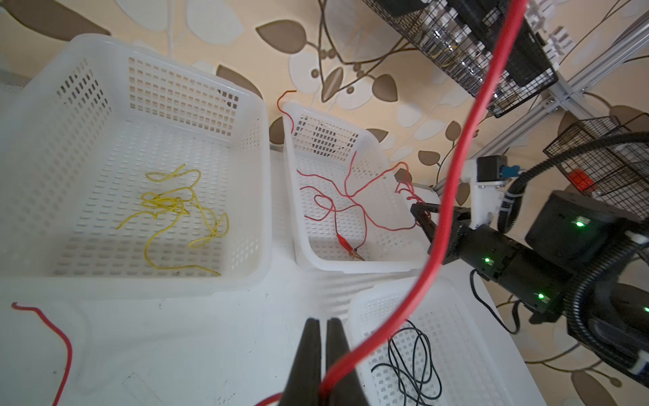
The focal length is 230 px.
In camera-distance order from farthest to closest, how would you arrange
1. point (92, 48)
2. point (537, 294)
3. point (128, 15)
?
point (128, 15)
point (92, 48)
point (537, 294)

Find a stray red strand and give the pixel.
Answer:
(456, 161)

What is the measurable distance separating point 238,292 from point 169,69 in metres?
0.35

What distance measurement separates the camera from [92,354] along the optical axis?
0.24 meters

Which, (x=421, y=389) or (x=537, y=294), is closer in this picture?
(x=537, y=294)

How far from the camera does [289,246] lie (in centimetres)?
41.9

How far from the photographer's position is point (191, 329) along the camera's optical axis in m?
0.29

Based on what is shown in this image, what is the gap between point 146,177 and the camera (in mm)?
352

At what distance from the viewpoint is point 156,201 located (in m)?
0.34

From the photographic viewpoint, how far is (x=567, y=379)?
0.56 m

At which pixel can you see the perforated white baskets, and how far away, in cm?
[183,98], 40.2 cm

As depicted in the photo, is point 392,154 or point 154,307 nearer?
point 154,307

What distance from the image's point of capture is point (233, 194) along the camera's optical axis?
1.348 ft

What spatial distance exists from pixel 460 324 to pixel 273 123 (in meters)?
0.53

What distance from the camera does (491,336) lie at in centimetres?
56.4

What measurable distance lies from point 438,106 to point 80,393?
759 mm

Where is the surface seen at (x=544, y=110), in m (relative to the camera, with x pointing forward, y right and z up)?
(0.628, 0.615, 0.241)

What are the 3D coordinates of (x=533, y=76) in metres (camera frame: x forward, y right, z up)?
(0.345, 0.321, 0.180)

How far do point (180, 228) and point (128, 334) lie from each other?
131mm
